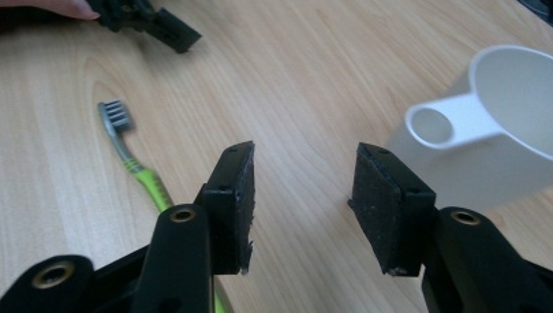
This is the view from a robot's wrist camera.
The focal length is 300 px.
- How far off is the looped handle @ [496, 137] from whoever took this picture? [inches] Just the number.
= 5.3
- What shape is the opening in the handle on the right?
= The opening in the handle is rounded, roughly oval.
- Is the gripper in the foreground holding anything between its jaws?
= No, its jaws are open with nothing between them.
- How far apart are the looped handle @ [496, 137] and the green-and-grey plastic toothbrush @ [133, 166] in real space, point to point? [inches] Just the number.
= 8.2
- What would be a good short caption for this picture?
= Toothbrush and white cup on a table
